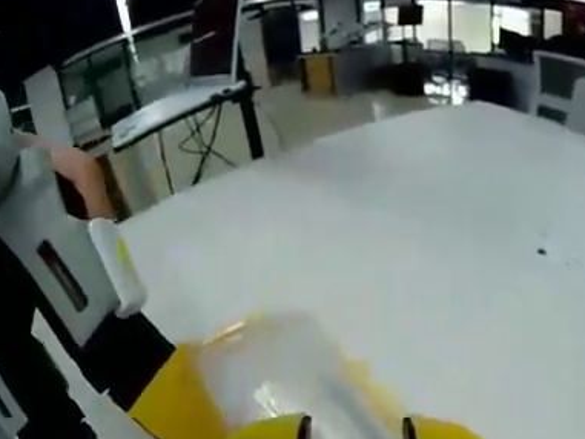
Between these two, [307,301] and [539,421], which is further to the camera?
[307,301]

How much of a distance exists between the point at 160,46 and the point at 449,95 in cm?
451.5

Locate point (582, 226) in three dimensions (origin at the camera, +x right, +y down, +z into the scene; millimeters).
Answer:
(352, -9, 285)

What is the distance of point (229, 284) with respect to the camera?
0.325 meters

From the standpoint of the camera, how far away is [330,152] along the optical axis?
58.6 cm

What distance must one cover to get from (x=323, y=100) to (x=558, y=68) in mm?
3769

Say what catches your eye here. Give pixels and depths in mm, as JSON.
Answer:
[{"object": "yellow strip", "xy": [370, 393], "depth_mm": 193}, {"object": "monitor", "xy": [215, 40], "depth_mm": 609}, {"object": "table", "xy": [538, 286], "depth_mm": 230}, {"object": "container", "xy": [292, 363], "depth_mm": 229}]

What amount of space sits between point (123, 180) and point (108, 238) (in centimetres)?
222.5

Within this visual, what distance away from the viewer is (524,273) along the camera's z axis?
0.247 metres

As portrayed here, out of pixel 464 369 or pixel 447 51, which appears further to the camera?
pixel 447 51

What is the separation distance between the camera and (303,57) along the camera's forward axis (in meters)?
4.853

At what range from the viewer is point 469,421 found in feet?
0.507

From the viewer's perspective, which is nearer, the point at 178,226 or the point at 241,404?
the point at 241,404

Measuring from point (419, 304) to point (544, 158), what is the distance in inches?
17.59

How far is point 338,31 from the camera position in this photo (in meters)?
4.788

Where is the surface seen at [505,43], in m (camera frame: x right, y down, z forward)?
(2.780, -2.675, 3.392)

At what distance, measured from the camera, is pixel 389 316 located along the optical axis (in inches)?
9.69

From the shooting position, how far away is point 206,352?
10.04 inches
